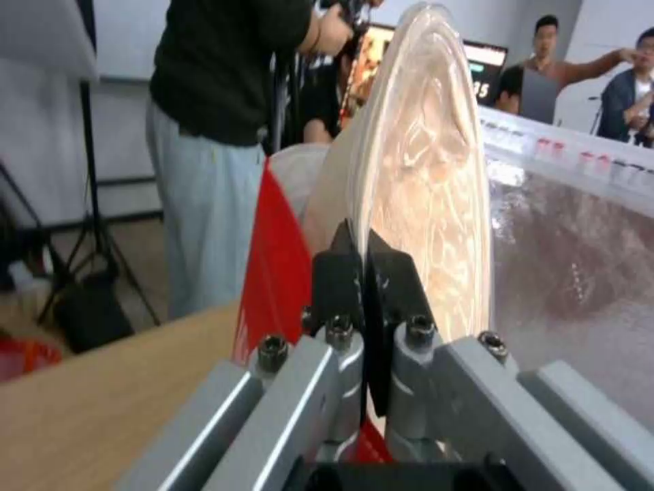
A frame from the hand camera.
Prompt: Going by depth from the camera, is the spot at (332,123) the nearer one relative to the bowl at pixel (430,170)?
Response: No.

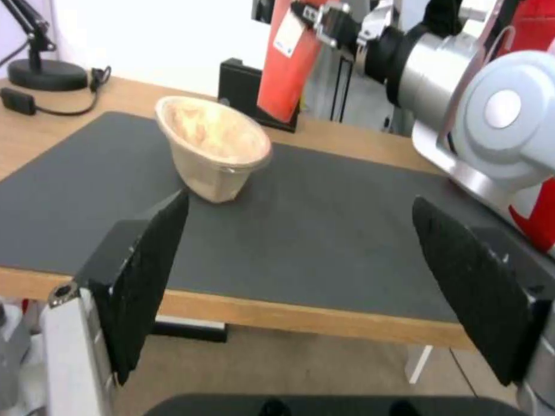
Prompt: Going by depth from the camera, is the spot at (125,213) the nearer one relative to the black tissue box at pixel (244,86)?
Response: Yes.

